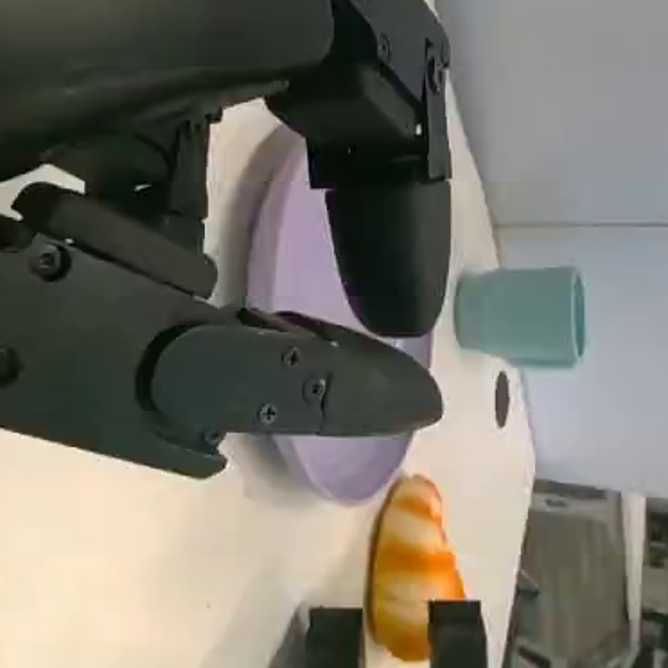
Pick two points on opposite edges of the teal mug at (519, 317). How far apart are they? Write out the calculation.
Actual size ≈ 7.8 cm
Edges: (519, 270), (519, 365)
Apparent size = 365 − 270 = 95 px
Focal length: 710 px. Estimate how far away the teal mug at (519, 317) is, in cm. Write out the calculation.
Distance from the camera = focal length × actual size ÷ apparent size = 710 × 7.8 ÷ 95 = 58.3 cm
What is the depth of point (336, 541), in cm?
39.8
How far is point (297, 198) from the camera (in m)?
0.34
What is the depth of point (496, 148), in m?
0.65
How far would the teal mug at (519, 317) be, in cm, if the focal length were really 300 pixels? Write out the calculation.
Distance from the camera = focal length × actual size ÷ apparent size = 300 × 7.8 ÷ 95 = 24.6 cm
